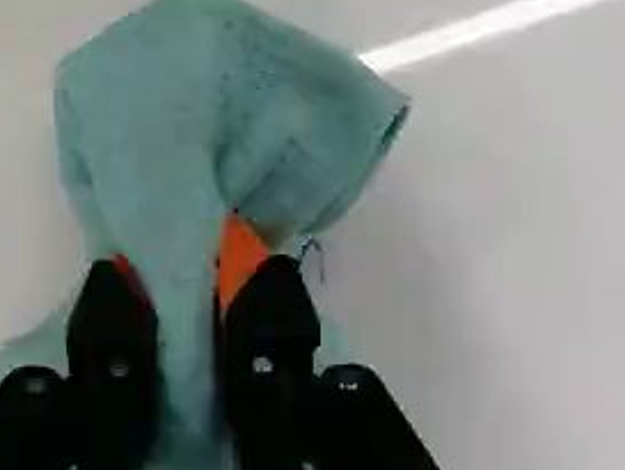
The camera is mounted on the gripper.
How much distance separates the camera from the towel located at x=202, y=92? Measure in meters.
around 0.136m
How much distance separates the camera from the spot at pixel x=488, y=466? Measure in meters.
around 0.255m
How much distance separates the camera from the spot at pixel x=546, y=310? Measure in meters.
around 0.268m
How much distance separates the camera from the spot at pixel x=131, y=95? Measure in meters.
around 0.134m
